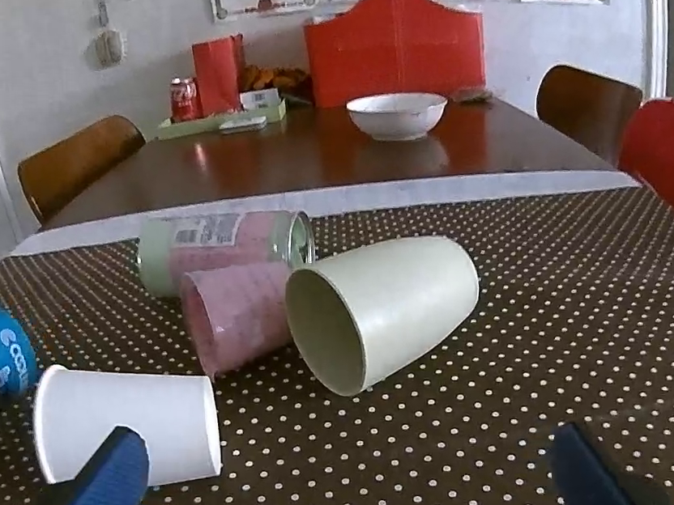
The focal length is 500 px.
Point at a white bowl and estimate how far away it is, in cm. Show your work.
Location: (390, 117)
Opposite edges: (352, 120), (442, 114)
Size in pixels = sqrt((442 - 352)^2 + (120 - 114)^2) = 90 px
Physical size ≈ 14.7 cm
Depth = focal length * physical size / size in pixels = 500 * 14.7 / 90 = 81.7 cm
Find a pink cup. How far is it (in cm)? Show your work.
Location: (232, 307)
Opposite edges: (233, 266), (247, 362)
Size in pixels = sqrt((247 - 233)^2 + (362 - 266)^2) = 97 px
Physical size ≈ 6.2 cm
Depth = focal length * physical size / size in pixels = 500 * 6.2 / 97 = 32.0 cm
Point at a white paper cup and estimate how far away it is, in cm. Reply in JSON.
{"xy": [74, 406], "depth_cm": 20.7}
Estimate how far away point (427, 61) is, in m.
1.057
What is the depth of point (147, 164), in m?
0.857
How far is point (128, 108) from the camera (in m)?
1.270
